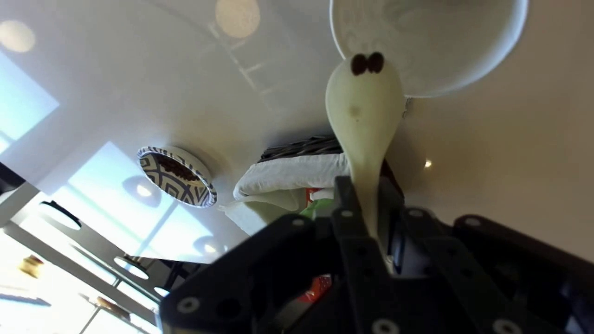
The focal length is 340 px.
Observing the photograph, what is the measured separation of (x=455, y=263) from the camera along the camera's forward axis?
92mm

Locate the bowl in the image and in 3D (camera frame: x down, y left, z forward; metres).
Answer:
(181, 179), at (0.020, 0.215, 0.619)

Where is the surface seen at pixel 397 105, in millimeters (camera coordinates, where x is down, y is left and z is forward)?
(-29, -45, 158)

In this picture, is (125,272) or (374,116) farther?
(125,272)

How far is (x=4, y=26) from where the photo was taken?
47.8 centimetres

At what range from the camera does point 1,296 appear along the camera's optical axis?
10.713ft

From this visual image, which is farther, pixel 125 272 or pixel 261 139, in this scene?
pixel 125 272

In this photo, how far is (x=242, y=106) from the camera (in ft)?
1.39

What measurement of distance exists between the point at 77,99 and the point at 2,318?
402.1 cm

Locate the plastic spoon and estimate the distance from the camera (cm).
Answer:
[364,99], 15.7 cm

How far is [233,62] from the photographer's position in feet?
1.23

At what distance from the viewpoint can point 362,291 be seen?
0.261 feet

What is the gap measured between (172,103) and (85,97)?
18.2 centimetres

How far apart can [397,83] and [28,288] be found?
4.49 m

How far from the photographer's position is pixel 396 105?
15.8 centimetres

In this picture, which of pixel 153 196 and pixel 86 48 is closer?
pixel 86 48

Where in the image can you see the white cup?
(431, 46)

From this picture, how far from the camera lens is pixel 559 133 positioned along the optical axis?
30.0 centimetres

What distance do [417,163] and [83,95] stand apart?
511 mm

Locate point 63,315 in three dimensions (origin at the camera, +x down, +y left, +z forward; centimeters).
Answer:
(161.6, 258.8, 373.0)
